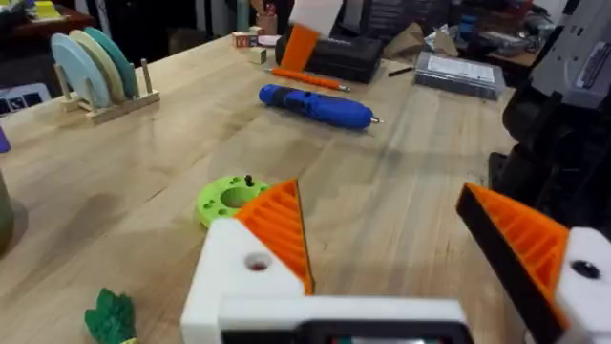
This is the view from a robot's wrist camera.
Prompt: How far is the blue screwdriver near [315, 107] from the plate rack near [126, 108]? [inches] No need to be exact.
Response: 12 inches

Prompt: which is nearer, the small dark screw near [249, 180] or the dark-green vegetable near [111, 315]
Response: the dark-green vegetable

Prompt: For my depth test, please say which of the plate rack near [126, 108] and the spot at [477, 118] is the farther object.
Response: the spot at [477, 118]

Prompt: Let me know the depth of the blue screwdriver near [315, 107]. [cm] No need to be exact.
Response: 59 centimetres

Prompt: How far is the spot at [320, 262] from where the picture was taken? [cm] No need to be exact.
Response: 36 centimetres

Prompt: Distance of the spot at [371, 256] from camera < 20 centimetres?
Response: no

